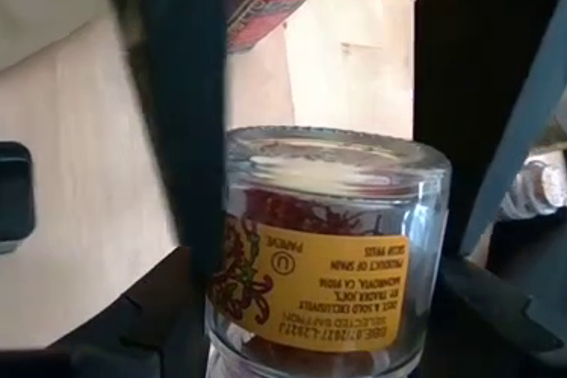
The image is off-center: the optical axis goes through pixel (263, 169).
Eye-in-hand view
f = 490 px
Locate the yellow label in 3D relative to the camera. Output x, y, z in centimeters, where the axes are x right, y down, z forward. [0.6, 1.7, 7.1]
